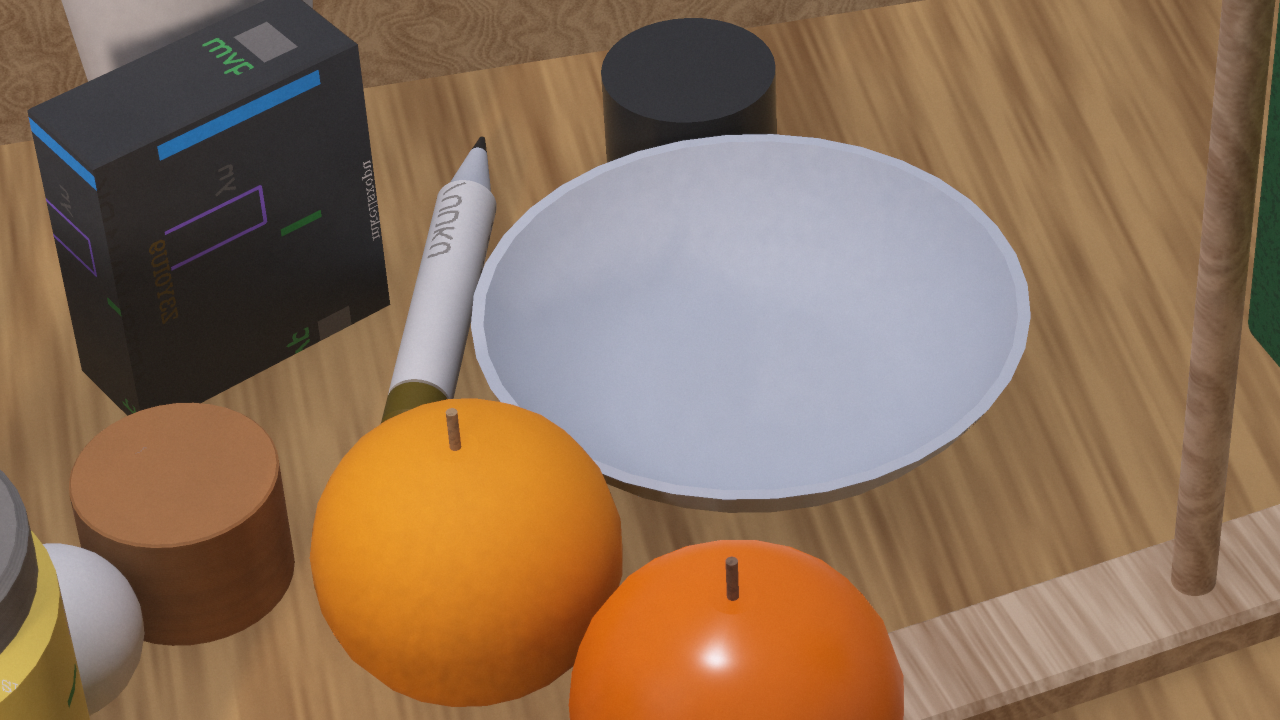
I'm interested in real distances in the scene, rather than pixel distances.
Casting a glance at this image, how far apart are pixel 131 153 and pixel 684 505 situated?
0.151 meters

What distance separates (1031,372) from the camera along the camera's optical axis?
811 millimetres

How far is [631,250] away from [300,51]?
10.3 centimetres

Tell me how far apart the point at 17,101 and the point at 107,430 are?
49.7cm

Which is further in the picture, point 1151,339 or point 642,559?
point 1151,339

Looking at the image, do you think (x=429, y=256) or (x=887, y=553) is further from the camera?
(x=429, y=256)

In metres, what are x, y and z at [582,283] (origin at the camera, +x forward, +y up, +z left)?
(0.824, 0.019, 0.014)

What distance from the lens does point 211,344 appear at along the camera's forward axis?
80.7 centimetres

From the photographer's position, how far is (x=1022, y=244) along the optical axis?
0.848 metres

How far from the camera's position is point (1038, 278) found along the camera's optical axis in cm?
83.8

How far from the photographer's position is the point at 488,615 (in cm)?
69.6

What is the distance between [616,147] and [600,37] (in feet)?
1.361

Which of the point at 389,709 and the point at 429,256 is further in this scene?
the point at 429,256

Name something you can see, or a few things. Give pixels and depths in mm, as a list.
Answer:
- box (214, 205): 783 mm
- cylinder (187, 518): 739 mm

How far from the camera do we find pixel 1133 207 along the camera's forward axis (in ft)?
2.813

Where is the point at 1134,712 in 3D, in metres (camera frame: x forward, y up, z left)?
(0.726, -0.078, -0.109)

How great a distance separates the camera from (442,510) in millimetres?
697

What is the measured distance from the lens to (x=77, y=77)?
1.232 metres
